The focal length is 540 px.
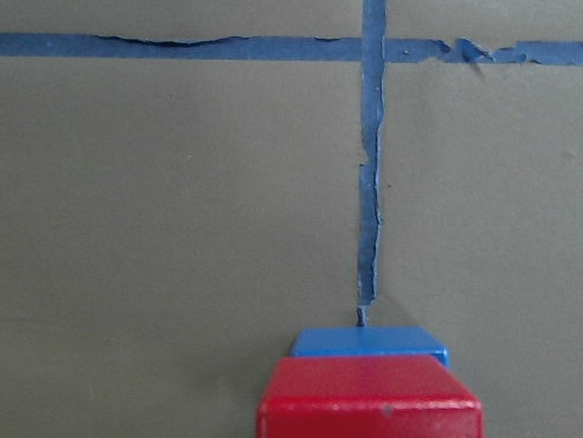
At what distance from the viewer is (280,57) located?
22.7cm

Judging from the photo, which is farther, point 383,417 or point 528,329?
point 528,329

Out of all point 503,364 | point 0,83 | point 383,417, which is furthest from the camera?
point 0,83

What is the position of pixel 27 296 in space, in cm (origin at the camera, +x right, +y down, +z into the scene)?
(-10.8, 3.2, 22.9)

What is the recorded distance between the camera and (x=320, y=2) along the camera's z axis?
0.227 m

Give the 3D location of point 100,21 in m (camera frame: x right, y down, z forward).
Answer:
(-0.080, -0.082, 0.233)

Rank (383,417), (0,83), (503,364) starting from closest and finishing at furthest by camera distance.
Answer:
1. (383,417)
2. (503,364)
3. (0,83)

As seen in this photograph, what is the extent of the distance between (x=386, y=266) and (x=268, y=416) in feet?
0.350

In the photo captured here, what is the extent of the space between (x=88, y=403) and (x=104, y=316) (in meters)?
0.035

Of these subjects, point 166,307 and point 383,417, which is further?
point 166,307

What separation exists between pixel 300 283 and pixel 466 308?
68 mm

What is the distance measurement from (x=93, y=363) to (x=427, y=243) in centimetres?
14.4

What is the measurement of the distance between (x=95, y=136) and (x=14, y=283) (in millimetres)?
69

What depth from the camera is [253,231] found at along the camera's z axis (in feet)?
0.733

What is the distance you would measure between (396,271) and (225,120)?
0.094 metres

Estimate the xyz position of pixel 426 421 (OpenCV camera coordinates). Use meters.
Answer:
(0.031, 0.046, 0.122)

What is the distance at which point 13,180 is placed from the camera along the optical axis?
0.761 ft

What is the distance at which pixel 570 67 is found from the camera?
0.715 feet

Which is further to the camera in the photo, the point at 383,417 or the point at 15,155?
the point at 15,155

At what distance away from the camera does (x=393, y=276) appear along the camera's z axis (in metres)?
0.218

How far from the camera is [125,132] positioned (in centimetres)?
23.0

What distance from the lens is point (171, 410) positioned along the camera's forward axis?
221 millimetres

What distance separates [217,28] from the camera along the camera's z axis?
230mm
